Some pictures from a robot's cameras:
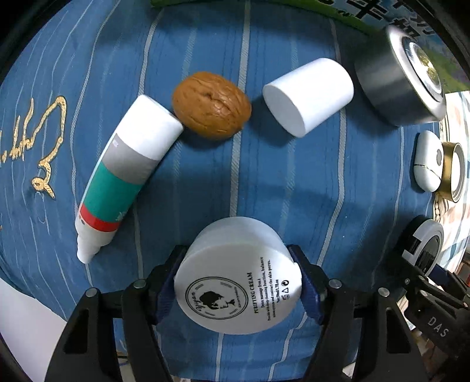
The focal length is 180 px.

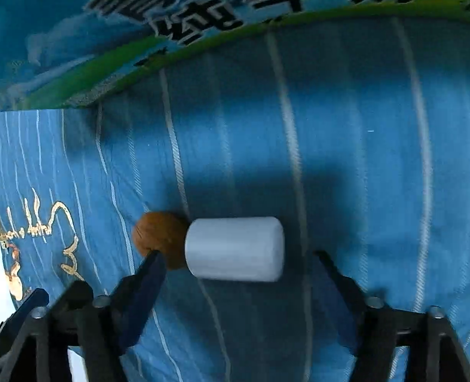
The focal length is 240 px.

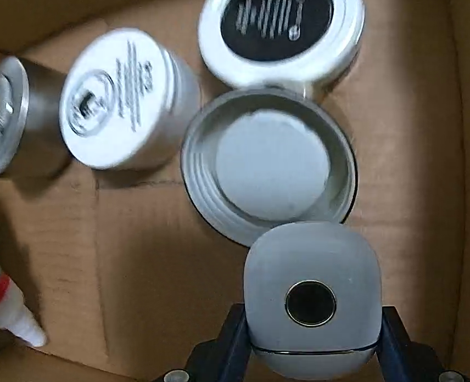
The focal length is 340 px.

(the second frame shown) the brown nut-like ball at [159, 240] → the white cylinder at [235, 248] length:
5 cm
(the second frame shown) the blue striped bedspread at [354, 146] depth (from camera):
9 cm
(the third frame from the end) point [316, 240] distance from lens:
12 cm
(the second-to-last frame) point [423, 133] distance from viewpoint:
8 cm
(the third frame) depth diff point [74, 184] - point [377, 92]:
6 cm
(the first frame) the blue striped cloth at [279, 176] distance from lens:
10 cm
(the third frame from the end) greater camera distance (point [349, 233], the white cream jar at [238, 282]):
point [349, 233]
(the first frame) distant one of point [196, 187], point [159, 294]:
point [196, 187]
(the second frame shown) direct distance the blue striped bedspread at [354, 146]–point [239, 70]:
6 cm
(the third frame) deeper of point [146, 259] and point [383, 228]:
point [146, 259]
